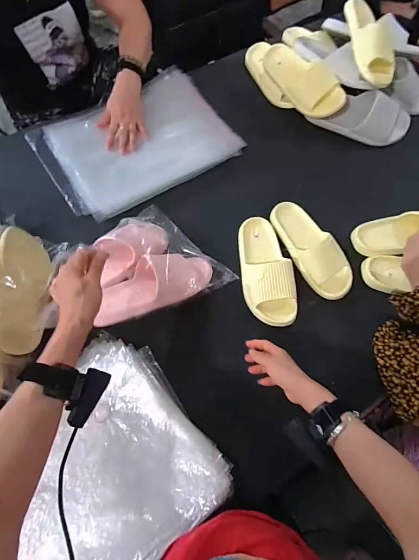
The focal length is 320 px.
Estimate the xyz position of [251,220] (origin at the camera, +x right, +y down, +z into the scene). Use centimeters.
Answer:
(9.5, -13.5, 73.4)

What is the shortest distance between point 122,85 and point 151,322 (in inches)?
23.23

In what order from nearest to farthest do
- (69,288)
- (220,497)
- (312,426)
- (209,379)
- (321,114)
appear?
(69,288) < (312,426) < (220,497) < (209,379) < (321,114)

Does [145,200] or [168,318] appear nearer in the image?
[168,318]

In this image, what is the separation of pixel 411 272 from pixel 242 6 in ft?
3.726

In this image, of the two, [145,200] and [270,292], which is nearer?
[270,292]

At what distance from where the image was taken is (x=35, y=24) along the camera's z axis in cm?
80.6

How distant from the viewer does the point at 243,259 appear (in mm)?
705

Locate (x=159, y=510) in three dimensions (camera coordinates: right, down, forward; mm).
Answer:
(-78, 362, 509)

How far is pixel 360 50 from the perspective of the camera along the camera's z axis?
76.3cm

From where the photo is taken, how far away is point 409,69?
86.6 centimetres

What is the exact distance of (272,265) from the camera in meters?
0.651

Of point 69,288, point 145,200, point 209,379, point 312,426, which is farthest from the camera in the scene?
point 145,200

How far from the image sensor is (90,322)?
1.336 feet

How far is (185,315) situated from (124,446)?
0.821 ft

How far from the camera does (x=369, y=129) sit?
85.5 cm

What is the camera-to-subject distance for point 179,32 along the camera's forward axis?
110.4 centimetres

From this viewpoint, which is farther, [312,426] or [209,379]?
[209,379]

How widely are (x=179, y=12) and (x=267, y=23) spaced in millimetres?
447

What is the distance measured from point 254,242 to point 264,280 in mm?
112

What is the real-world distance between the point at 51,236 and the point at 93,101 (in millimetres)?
565

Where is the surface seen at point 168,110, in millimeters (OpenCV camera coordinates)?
(-108, -447, 854)

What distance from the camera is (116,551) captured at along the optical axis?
0.485 m
